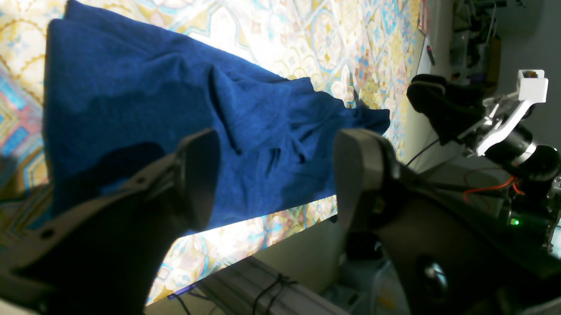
**Question:** Is the spot at pixel (419, 206) more in the foreground than the spot at pixel (268, 78)? Answer yes or no.
**Answer:** yes

**Question:** Which is the more distant of the spot at pixel (523, 45) and the spot at pixel (159, 57)?
**Answer:** spot at pixel (523, 45)

**Question:** From the camera, how far is the spot at pixel (248, 253) (inches)?
**Answer:** 11.2

**Question:** The spot at pixel (245, 144) is how far from the camera (inches)?
**Answer:** 8.1

